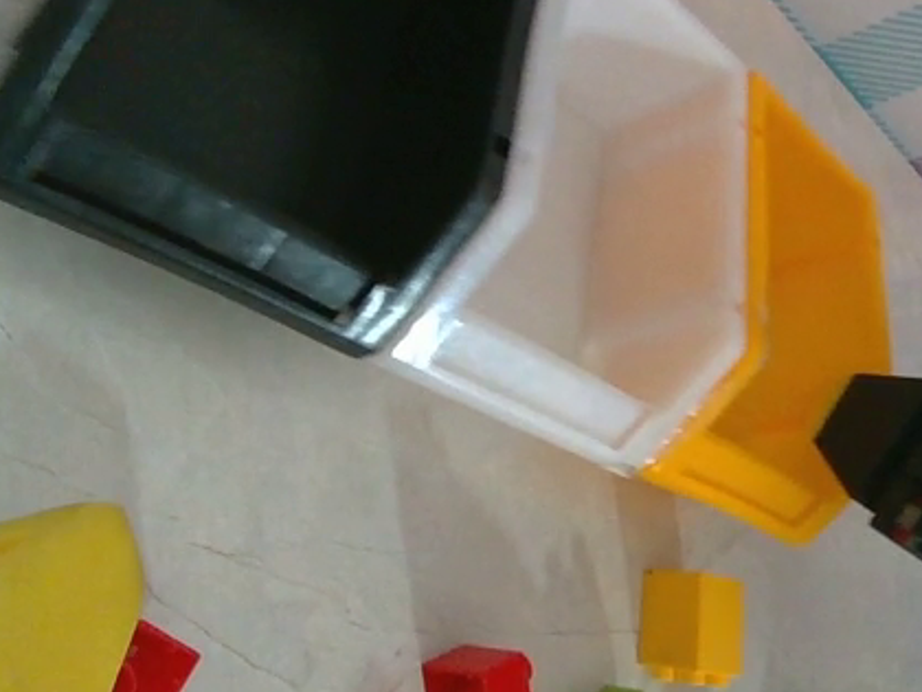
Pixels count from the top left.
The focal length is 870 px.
Input: Suppose a fan blew on the black container at (257, 91) from the side that faces the centre of the picture. Which way would it get pushed, right or left?
Output: left
Input: Drag the black container at (257, 91) horizontally toward the nearest side edge of the frame. Which of its sides is at the front, left or right?
Output: left
